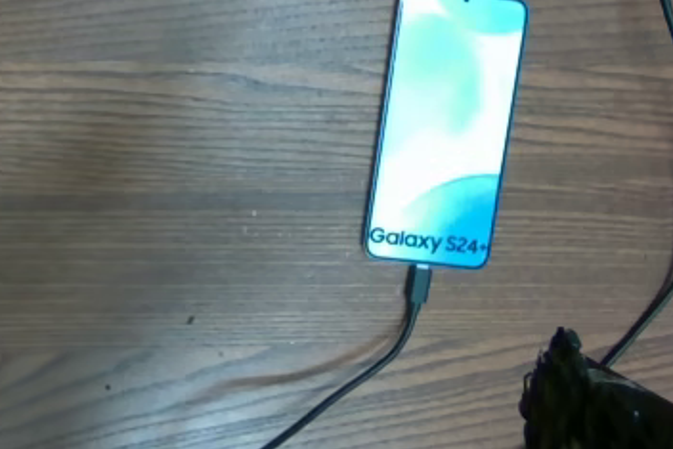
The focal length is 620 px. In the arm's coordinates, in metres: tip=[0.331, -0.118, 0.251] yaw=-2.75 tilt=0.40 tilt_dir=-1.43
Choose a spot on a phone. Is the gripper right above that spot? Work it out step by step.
Phone: at (461, 27)
Where the gripper would land: (197, 188)
Offset right in the picture ~ 0.148 m
Offset up in the picture ~ 0.093 m
Picture right, in the arm's axes = (cos(yaw), sin(yaw)) = (cos(-2.75), sin(-2.75)) = (-0.924, -0.382)
Picture up, in the arm's axes = (-sin(yaw), cos(yaw)) = (0.382, -0.924)
Move = offset right * picture right + offset up * picture up = 0.148 * (-0.924, -0.382) + 0.093 * (0.382, -0.924) = (-0.101, -0.142) m
Goal = tip + move = (0.331, -0.118) + (-0.101, -0.142) = (0.230, -0.260) m
Length of the move = sqrt((-0.101)**2 + (-0.142)**2) = 0.174 m
Lined up (within 0.02 m)? 0.174 >= 0.02, so no
